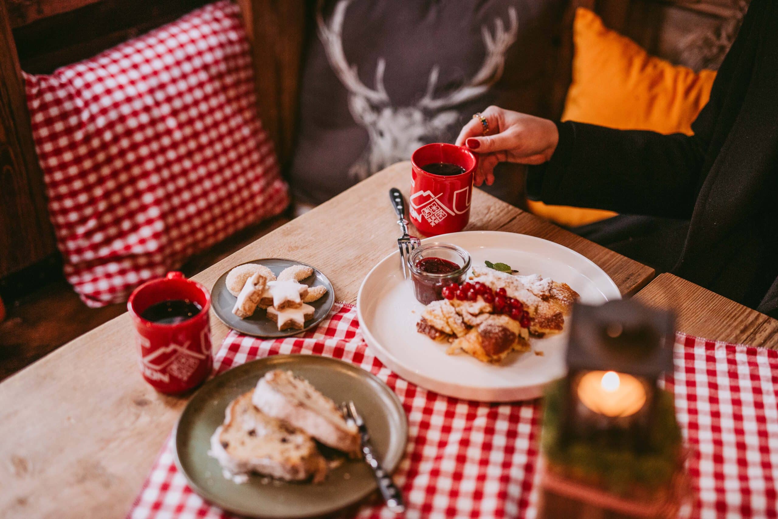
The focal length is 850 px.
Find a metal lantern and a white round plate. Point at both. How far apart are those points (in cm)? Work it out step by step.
Metal lantern: at (614, 370), depth: about 62.1 cm
White round plate: at (461, 369), depth: about 83.4 cm
Difference in the image plane: about 9.8 cm
Depth difference = 83.4 - 62.1 = 21.3 cm
Total distance = sqrt(difference in the image plane^2 + depth difference^2) = sqrt(9.8^2 + 21.3^2) = 23.4 cm
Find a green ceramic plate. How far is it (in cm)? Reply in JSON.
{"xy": [260, 316], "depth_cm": 89.8}
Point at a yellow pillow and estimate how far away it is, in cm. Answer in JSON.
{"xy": [623, 96], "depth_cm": 135.3}
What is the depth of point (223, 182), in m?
1.440
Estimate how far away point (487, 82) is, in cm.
137.4
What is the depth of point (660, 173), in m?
1.119
